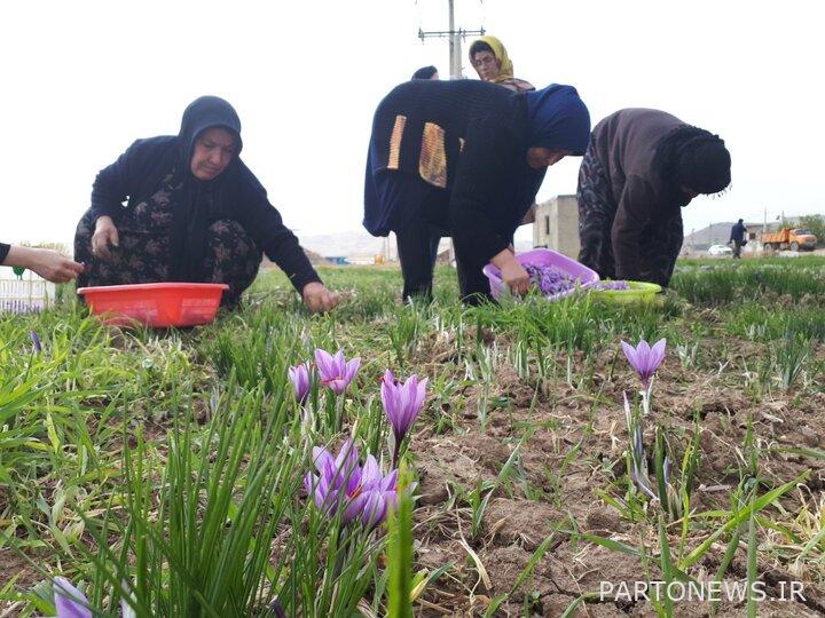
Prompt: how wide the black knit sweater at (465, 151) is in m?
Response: 0.62 meters

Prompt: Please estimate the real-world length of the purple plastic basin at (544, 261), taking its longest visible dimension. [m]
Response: 0.40 meters

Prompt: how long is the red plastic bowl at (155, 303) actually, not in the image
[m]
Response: 0.40 meters

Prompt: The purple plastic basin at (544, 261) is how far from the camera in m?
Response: 3.87 meters

